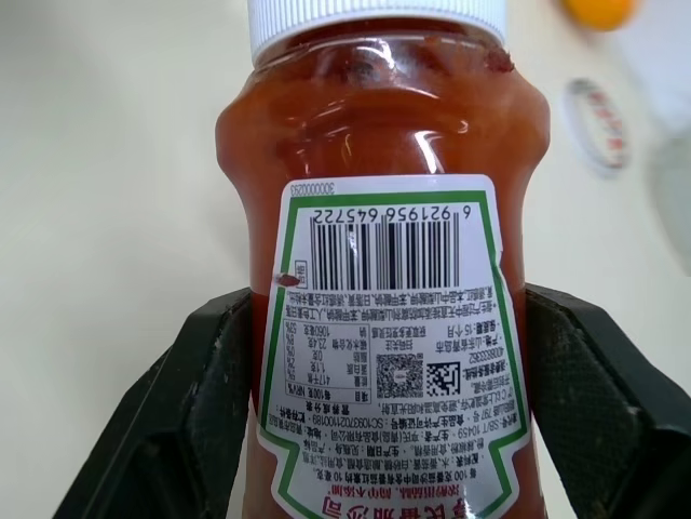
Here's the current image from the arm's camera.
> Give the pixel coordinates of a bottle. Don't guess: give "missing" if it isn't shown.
(x=383, y=271)
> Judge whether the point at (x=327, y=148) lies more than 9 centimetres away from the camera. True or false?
False.
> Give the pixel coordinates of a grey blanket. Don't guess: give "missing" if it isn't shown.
missing
